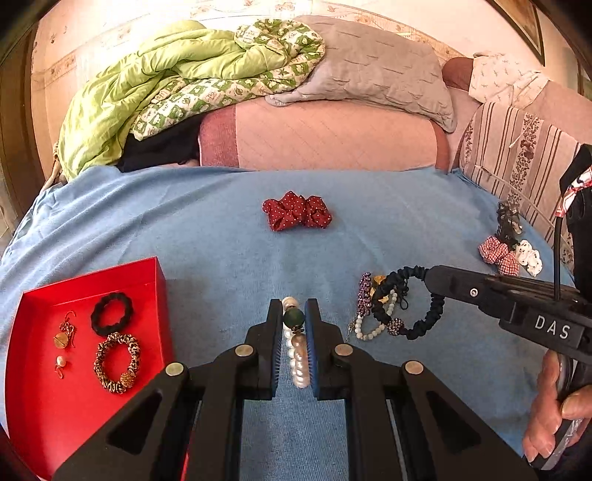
measured depth of the green quilt @ (178,81) ... 43.7 cm
pixel (302,437) z-depth ... 12.5 cm
depth at the black scrunchie @ (111,313) ... 18.0 cm
closer: the red polka-dot scrunchie @ (296,215) or pixel (252,96) ... the red polka-dot scrunchie @ (296,215)
distant one of pixel (325,54), pixel (352,246) ... pixel (325,54)
measured depth of pixel (251,341) ... 8.6 cm
pixel (395,313) z-depth ... 22.2 cm
depth reading for pixel (239,233) ... 31.4 cm
